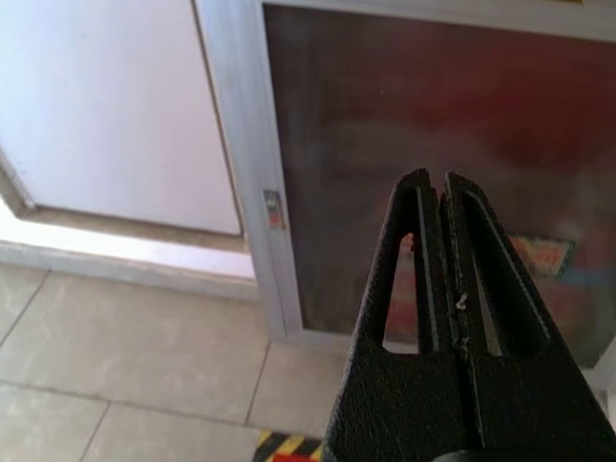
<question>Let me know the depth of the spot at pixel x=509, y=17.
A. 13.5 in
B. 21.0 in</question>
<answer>B. 21.0 in</answer>
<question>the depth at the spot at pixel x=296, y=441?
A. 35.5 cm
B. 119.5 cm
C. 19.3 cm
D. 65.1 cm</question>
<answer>B. 119.5 cm</answer>
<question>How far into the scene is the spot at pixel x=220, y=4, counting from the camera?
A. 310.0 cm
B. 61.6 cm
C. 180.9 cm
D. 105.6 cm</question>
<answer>B. 61.6 cm</answer>
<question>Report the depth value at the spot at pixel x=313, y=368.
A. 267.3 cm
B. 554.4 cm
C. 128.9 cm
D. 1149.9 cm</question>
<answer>C. 128.9 cm</answer>
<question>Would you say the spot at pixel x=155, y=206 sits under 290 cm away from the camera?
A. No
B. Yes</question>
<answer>B. Yes</answer>
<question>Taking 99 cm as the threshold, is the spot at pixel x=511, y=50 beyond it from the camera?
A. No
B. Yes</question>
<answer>A. No</answer>
